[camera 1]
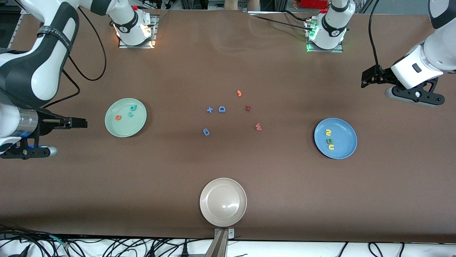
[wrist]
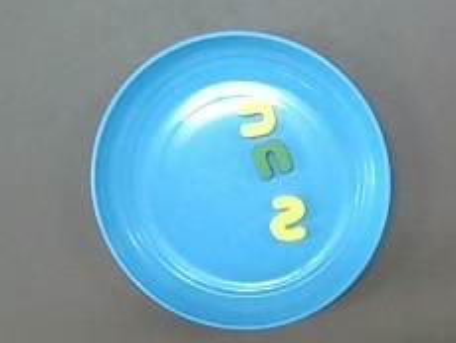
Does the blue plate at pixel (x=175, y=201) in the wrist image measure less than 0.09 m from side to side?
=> No
